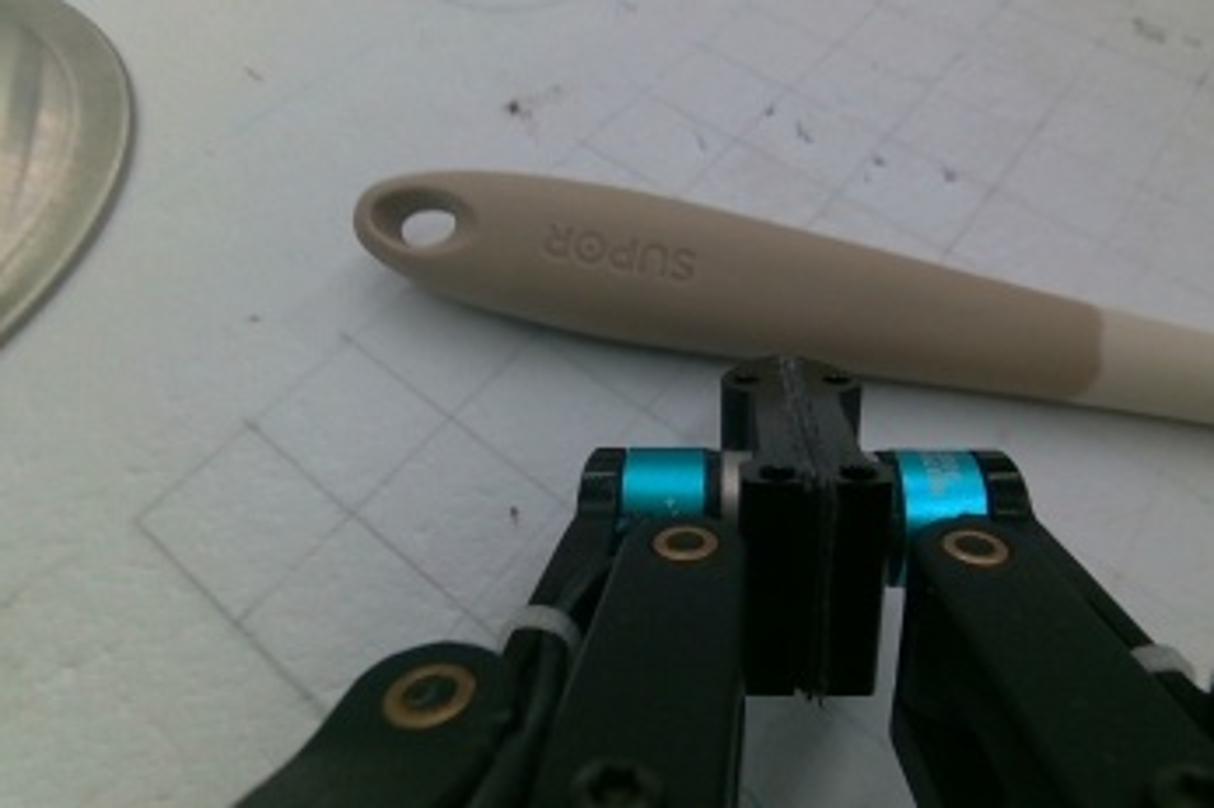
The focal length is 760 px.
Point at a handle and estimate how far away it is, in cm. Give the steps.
Location: (589, 257)
Endpoints: (894, 380), (918, 264)
Apparent size = √((918 - 894)² + (380 - 264)²) = 118 px
Real size ≈ 1.9 cm
Depth = focal length · real size / apparent size = 760 · 1.9 / 118 = 12.2 cm
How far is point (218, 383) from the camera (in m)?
0.12
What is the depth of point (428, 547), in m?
0.11
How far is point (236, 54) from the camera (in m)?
0.16
